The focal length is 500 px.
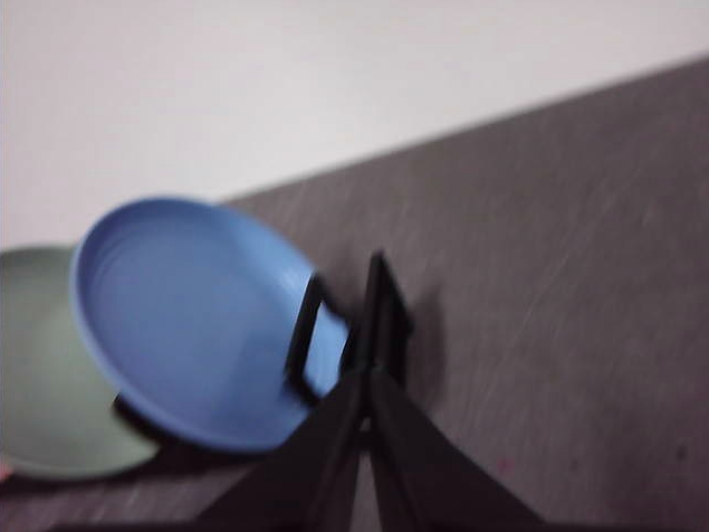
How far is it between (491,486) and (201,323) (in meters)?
0.308

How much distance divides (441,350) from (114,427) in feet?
0.817

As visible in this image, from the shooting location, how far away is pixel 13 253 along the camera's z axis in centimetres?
39.9

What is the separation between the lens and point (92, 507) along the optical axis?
14.82 inches

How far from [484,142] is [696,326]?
14.98 inches

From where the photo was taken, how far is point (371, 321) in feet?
1.033

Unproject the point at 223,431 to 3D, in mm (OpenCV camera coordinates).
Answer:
(-75, 96, 293)

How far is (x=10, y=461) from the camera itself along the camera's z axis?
30.4 cm

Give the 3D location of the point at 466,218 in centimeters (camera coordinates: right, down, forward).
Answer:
(11.2, -4.8, 50.3)

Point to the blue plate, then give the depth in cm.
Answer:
(199, 317), 35.4 cm

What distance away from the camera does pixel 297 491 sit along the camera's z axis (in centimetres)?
7.3

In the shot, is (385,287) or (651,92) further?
(651,92)

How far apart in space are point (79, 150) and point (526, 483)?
0.811 m

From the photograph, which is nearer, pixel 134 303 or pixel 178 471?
pixel 134 303

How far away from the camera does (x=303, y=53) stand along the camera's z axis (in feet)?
2.213

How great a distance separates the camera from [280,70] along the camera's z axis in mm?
693

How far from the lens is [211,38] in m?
0.680

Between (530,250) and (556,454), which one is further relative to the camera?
(530,250)
